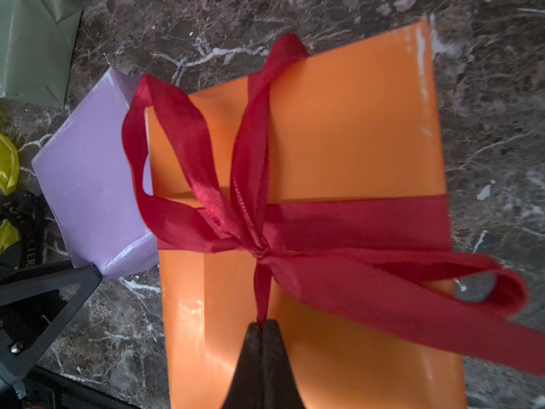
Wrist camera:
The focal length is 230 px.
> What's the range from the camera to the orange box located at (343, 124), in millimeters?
~86mm.
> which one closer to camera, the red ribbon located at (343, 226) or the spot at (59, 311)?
The red ribbon located at (343, 226).
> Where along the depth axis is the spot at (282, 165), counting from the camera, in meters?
~0.093m.
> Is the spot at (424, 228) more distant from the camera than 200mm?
No.
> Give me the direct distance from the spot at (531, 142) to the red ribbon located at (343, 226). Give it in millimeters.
~175mm.
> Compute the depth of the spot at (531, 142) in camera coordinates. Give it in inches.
~6.4in.
